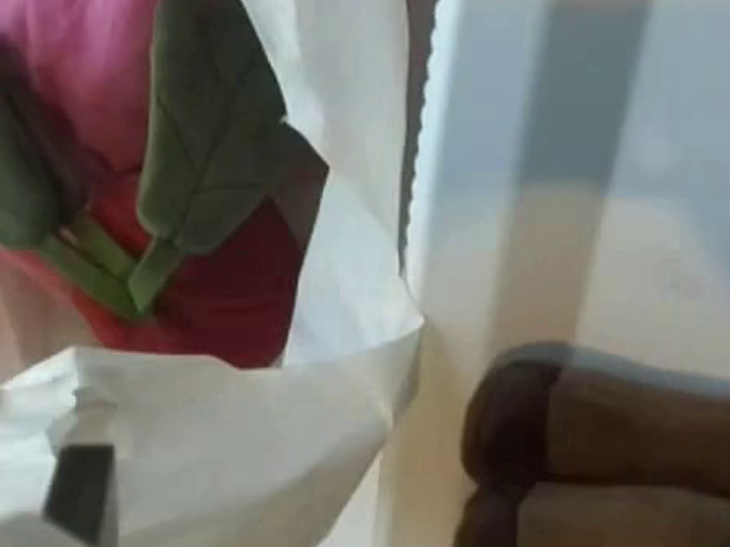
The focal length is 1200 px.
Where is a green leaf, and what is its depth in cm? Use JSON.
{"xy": [219, 154], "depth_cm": 33.0}
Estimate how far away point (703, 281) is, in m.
0.26
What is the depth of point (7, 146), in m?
0.36
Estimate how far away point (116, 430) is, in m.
0.24
